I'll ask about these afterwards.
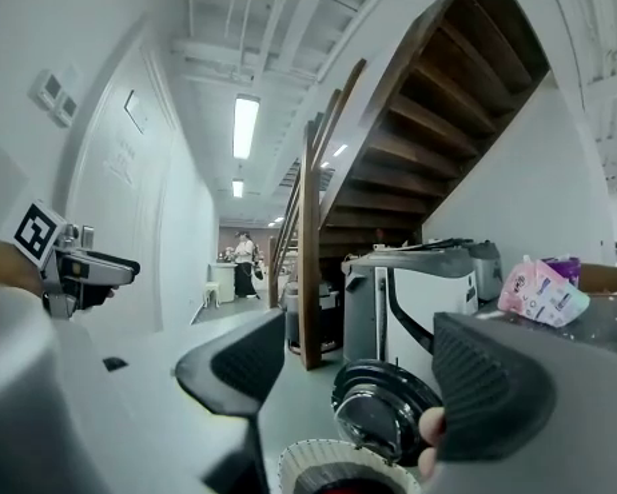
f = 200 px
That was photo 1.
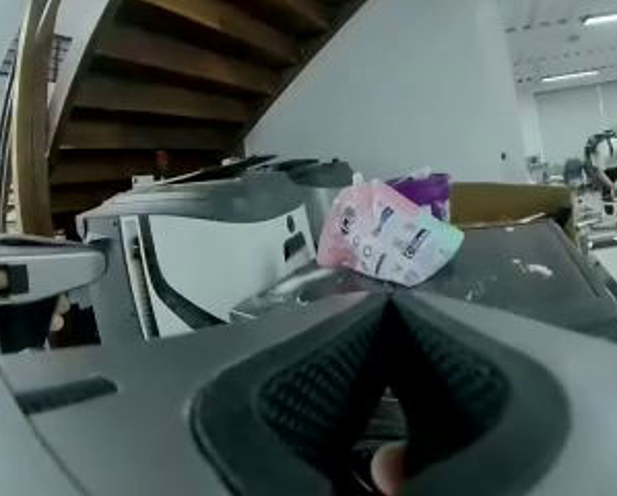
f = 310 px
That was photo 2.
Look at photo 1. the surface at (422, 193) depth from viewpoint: 1.65 meters.
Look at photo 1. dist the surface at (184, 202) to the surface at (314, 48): 2.45 meters.
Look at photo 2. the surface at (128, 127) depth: 1.62 meters.
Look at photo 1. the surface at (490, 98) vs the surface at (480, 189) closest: The surface at (490, 98).
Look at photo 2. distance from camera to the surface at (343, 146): 1.87 meters.
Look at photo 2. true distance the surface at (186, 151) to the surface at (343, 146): 1.09 meters.
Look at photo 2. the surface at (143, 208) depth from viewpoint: 0.83 meters.
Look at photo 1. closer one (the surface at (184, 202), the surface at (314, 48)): The surface at (314, 48).
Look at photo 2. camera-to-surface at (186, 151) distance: 2.09 meters.
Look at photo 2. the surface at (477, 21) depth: 1.25 meters.
